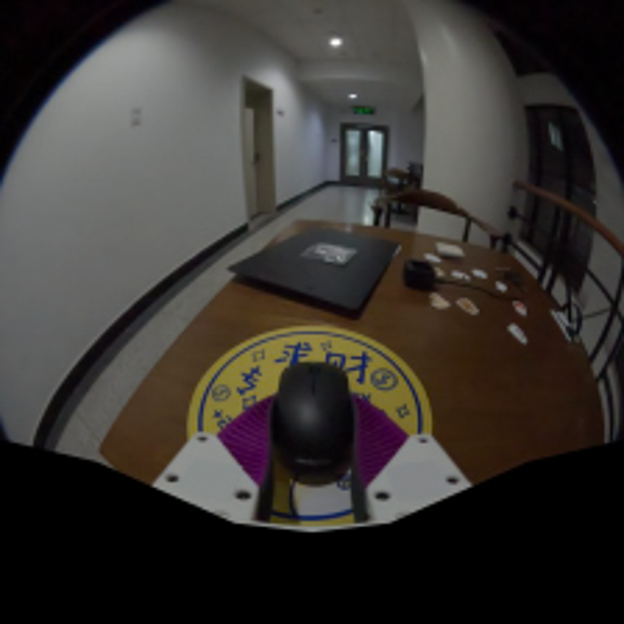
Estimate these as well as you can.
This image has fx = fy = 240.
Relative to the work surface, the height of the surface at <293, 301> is 0.0 centimetres.
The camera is 19.0 centimetres above the work surface.
